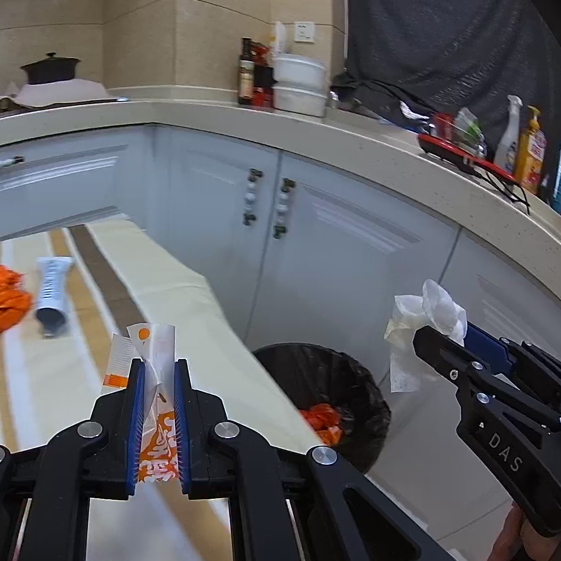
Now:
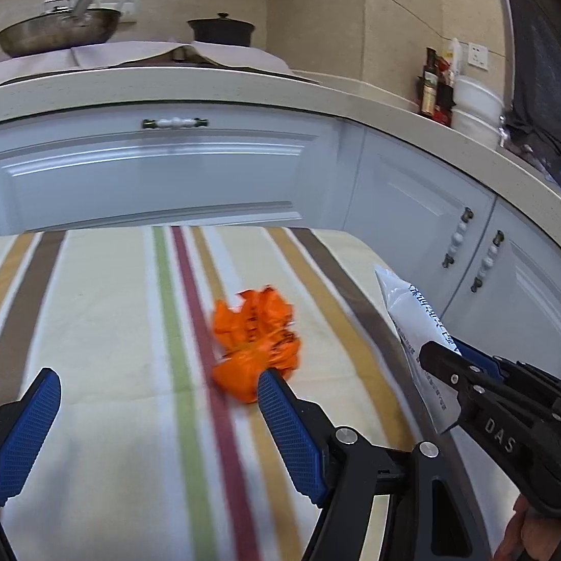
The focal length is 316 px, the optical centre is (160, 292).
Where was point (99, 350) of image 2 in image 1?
out of view
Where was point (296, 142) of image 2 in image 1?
[109, 155]
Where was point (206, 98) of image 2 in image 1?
[21, 138]
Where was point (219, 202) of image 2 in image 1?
[49, 219]
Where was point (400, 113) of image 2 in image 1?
[190, 107]
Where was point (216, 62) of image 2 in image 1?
[29, 105]
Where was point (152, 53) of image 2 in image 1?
out of view
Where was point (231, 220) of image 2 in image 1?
hidden
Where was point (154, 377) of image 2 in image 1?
out of view
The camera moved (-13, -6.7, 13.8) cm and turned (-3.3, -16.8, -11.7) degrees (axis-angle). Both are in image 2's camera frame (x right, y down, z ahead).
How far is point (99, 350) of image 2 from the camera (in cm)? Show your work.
Match in image 1: out of view, so can't triangulate
Estimated depth ≈ 20.7 cm
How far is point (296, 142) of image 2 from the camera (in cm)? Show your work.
Match in image 1: (109, 155)
Lens distortion: too large to triangulate
Estimated depth ≈ 56.8 cm
